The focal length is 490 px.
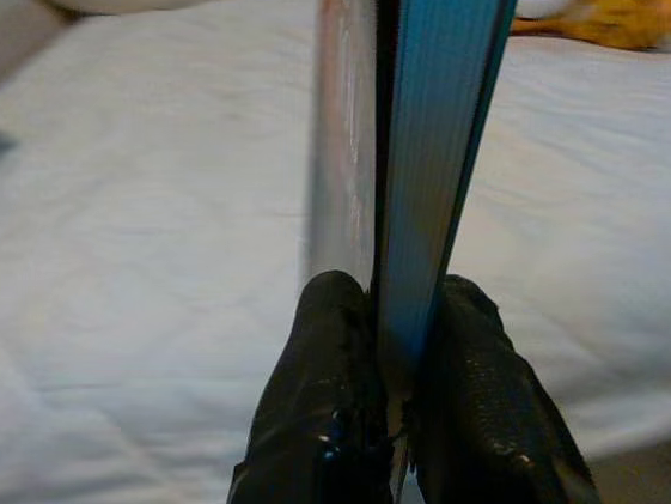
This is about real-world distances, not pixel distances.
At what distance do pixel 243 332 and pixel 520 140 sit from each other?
1.125ft

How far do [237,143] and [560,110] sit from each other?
0.370 metres

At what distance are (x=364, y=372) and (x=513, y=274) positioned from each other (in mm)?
334

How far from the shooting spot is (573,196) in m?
0.422

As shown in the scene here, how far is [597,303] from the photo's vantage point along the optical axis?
0.356m

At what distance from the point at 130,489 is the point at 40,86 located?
75.7 cm

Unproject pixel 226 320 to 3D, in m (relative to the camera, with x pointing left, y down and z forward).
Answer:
(0.082, 0.052, 0.373)

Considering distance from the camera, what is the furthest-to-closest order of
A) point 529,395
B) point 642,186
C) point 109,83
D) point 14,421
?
point 109,83 → point 642,186 → point 14,421 → point 529,395

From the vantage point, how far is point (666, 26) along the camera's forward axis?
59.9 centimetres

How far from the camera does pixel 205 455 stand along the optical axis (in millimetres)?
334

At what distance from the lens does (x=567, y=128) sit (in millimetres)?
508

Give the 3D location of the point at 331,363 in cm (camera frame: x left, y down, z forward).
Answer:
(0.0, 1.5, 6.4)

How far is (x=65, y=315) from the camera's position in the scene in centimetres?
38.9

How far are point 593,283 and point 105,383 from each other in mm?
366

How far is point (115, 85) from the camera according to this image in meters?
0.798

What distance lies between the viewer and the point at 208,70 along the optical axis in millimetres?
798

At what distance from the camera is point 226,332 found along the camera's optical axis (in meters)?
0.367

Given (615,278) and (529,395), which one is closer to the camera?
(529,395)

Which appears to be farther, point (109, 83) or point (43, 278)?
point (109, 83)

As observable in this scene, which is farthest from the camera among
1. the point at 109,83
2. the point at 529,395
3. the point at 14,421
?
the point at 109,83

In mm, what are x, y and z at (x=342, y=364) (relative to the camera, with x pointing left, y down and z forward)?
(-1, 15, 64)

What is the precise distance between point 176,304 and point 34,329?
109 millimetres
